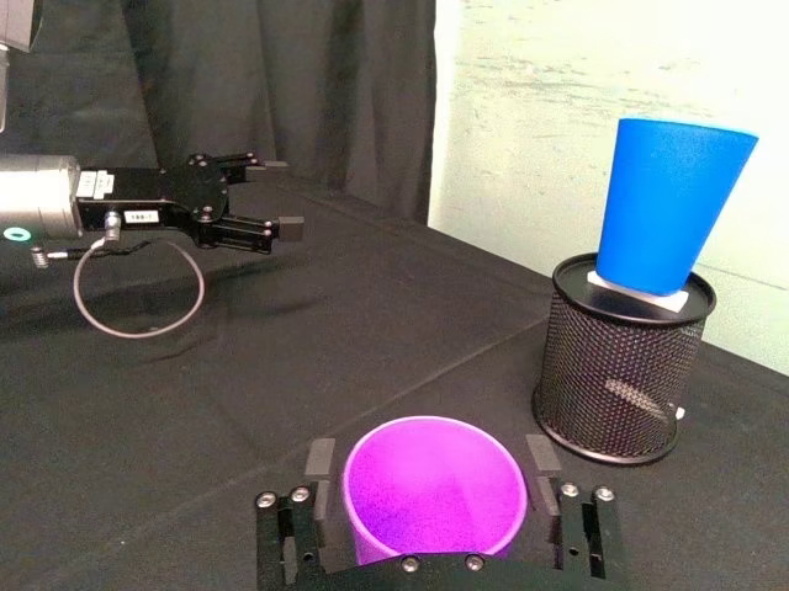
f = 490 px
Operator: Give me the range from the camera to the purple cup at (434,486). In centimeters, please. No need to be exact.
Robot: Its depth is about 17 cm.
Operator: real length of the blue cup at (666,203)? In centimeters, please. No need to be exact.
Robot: About 8 cm.
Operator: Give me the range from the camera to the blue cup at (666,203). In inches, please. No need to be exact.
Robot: Estimated at 9 in.
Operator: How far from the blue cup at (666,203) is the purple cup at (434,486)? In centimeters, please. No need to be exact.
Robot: Somewhere around 17 cm.
